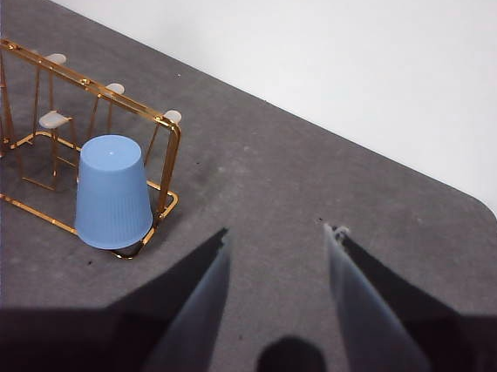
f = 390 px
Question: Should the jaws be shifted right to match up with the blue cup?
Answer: no

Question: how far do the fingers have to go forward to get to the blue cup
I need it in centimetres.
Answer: 24.4cm

